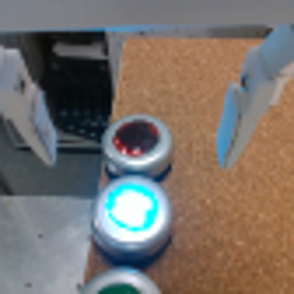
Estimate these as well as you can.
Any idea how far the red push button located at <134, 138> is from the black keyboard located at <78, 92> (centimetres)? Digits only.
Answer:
160.1
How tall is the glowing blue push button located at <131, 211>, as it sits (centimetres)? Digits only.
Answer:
4.3
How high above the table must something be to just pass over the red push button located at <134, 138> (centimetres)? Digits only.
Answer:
4.3
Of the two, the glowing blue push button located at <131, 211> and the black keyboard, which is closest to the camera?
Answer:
glowing blue push button
